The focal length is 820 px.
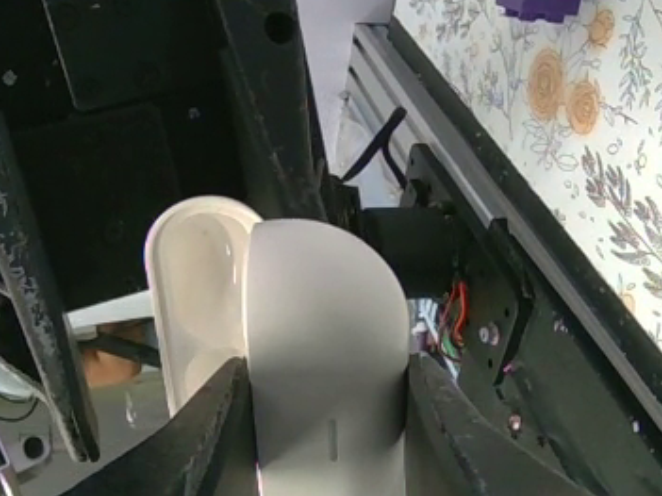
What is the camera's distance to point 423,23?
0.620m

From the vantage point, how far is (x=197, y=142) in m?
0.211

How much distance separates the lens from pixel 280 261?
0.411 feet

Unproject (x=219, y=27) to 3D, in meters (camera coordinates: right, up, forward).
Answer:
(-0.026, 0.052, 0.193)

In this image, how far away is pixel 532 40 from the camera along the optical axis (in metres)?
0.461

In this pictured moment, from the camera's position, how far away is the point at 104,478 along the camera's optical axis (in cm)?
8.7

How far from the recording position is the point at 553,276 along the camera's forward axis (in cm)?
44.5

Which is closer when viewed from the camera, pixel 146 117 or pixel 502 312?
pixel 146 117

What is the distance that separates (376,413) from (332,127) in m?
0.733

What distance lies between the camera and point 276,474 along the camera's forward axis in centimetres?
13.6

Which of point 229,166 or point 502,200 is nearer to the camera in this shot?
point 229,166

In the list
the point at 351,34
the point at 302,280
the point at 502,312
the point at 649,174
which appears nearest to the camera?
the point at 302,280

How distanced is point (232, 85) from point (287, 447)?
0.089m

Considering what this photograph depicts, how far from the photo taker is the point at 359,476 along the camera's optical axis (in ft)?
0.444

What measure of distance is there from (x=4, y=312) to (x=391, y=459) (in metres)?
0.109

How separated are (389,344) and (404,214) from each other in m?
0.417

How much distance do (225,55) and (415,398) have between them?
0.106 meters

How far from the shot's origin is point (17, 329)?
19.5cm

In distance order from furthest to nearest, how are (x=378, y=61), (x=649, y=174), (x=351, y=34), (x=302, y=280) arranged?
(x=351, y=34) > (x=378, y=61) > (x=649, y=174) > (x=302, y=280)

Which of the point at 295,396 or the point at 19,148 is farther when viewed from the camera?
the point at 19,148

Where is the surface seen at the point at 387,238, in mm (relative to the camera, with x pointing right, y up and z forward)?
(36, 6, 526)

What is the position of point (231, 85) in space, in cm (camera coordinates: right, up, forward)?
(-2.3, 3.8, 19.1)

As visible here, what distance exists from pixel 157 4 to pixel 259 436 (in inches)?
4.57
